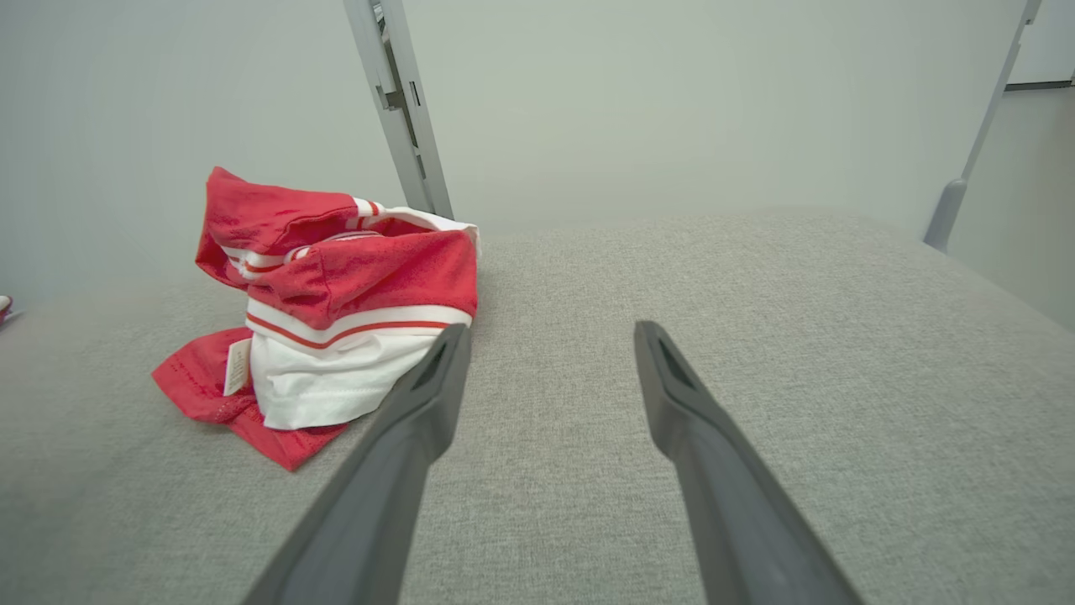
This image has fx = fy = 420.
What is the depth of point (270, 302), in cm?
22.2
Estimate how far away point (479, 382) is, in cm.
24.9
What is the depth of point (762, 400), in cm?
21.8
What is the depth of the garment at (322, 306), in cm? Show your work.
Physical span ≈ 13.2 cm
Opposite edges: (296, 428), (347, 194)
Span in pixels = √((347 - 296)² + (428 - 194)²) = 239 px
Distance from the camera = focal length · physical span / span in pixels = 420 · 13.2 / 239 = 23.2 cm
